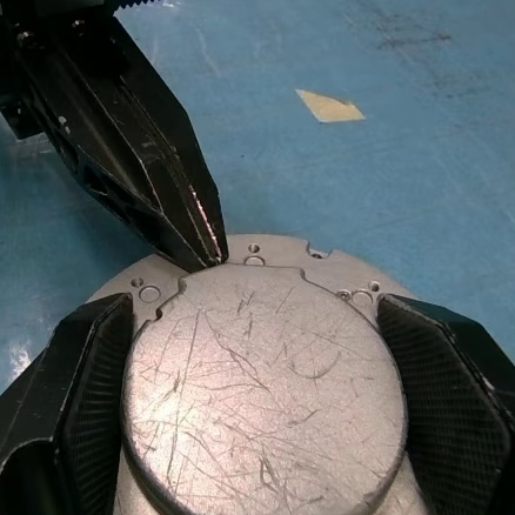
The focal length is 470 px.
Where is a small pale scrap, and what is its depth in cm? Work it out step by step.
Position in the image: (330, 111)
Opposite edges: (307, 105), (364, 119)
Apparent span = sqrt((364 - 307)**2 + (119 - 105)**2) = 59 px
Actual span ~ 2.9 cm
Distance from the camera = focal length * actual span / apparent span = 470 * 2.9 / 59 = 23.1 cm
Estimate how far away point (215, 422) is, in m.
0.079
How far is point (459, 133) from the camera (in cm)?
23.2
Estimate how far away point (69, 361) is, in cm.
7.2
